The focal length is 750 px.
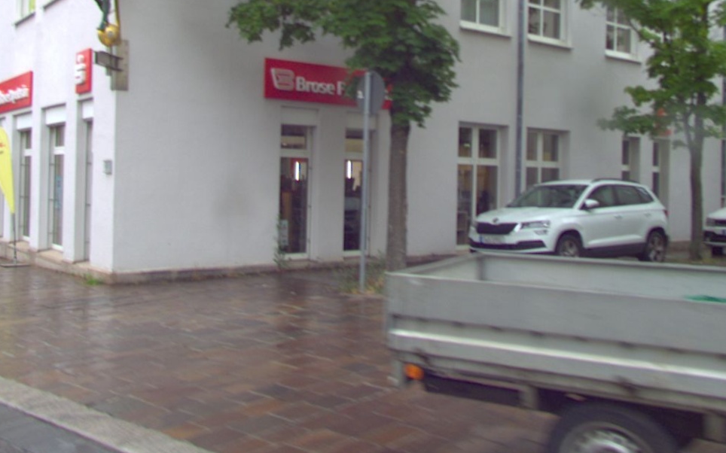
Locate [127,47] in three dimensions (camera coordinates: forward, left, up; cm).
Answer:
(1069, 346, 256)

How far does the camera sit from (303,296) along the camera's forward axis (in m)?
13.2

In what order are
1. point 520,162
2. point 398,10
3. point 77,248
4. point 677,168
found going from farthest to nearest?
point 677,168 → point 520,162 → point 77,248 → point 398,10

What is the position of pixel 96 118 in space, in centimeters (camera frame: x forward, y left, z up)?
(1135, 415, 162)

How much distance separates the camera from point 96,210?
11363mm

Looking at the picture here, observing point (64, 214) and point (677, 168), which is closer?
point (64, 214)

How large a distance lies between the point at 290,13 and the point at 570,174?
9.07m

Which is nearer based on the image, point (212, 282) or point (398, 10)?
point (398, 10)

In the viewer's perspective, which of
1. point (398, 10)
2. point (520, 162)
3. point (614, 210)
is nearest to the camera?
point (398, 10)

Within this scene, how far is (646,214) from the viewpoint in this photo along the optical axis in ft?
45.6

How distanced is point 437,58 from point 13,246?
34.2 ft

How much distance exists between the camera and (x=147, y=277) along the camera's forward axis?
11.1m

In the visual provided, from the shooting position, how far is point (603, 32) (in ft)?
59.4

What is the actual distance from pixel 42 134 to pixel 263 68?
15.5 feet

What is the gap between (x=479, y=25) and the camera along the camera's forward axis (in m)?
15.8

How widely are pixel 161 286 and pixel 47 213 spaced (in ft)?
13.4

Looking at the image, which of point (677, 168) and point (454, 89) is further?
point (677, 168)

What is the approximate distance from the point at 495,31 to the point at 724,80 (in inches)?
180

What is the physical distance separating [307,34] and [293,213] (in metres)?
4.81

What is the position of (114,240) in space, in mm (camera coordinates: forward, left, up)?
(10778, 3611, -197)

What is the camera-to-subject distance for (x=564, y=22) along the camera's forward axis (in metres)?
17.5

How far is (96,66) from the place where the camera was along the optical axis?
447 inches

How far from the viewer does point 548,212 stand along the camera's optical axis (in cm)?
1478
